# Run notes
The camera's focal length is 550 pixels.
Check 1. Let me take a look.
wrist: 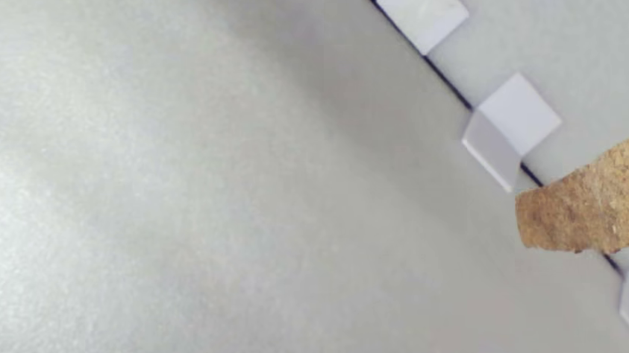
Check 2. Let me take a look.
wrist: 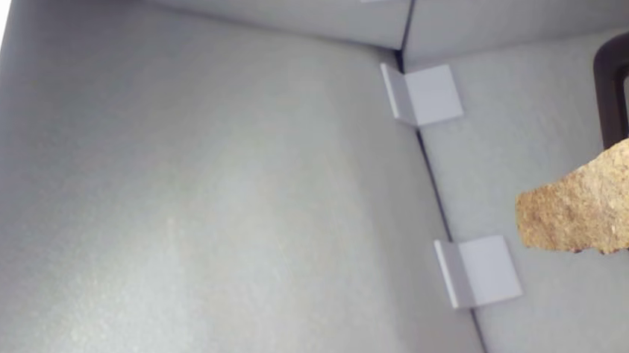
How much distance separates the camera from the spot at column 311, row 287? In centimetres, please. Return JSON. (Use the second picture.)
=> {"result_cm": 46.6}
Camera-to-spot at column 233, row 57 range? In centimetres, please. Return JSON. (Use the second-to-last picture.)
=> {"result_cm": 44.2}
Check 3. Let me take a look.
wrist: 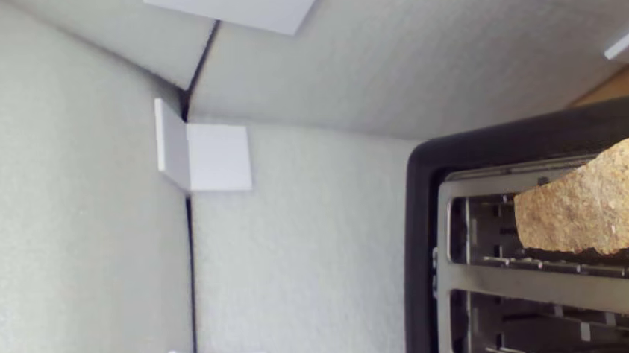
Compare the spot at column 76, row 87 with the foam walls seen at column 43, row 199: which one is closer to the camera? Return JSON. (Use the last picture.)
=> {"result": "foam walls seen at column 43, row 199"}
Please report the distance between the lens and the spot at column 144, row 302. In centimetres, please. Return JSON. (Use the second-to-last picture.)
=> {"result_cm": 38.9}
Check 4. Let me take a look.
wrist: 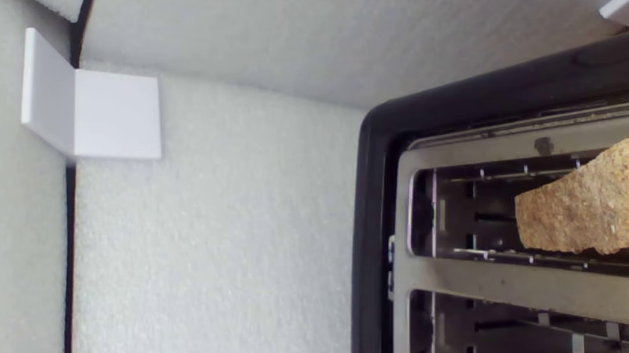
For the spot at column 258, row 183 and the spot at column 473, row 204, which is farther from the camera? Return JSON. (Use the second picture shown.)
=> {"result": "spot at column 473, row 204"}
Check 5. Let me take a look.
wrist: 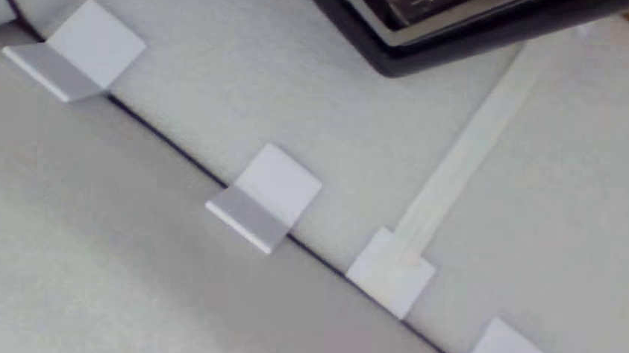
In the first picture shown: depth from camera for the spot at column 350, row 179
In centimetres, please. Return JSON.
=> {"result_cm": 44.8}
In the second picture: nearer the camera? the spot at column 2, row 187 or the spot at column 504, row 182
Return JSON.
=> {"result": "spot at column 2, row 187"}
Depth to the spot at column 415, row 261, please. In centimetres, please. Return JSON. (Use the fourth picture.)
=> {"result_cm": 34.6}
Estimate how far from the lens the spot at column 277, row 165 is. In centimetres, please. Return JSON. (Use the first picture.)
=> {"result_cm": 42.9}
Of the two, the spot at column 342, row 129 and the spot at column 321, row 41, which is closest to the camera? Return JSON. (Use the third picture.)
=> {"result": "spot at column 321, row 41"}
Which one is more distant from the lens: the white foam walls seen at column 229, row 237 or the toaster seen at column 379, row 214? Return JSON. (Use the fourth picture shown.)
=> {"result": "white foam walls"}
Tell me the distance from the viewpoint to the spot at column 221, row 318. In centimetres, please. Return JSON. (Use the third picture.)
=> {"result_cm": 51.6}
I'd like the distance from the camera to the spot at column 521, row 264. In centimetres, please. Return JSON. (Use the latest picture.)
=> {"result_cm": 55.7}
